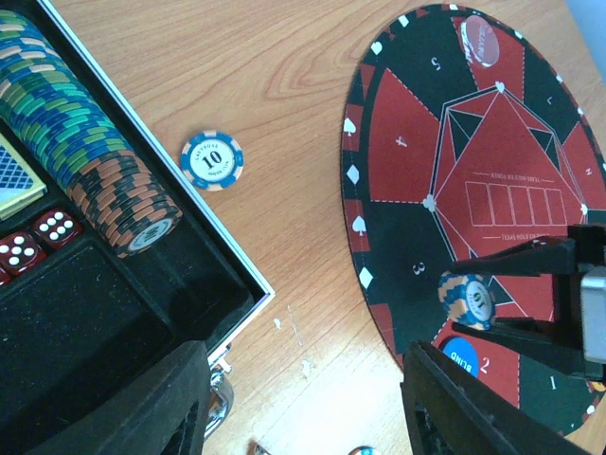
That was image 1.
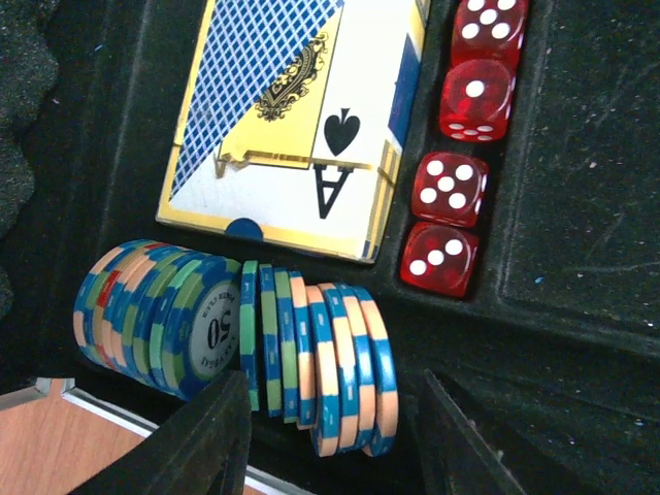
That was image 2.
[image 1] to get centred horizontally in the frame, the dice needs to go right.
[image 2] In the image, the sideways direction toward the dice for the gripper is right.
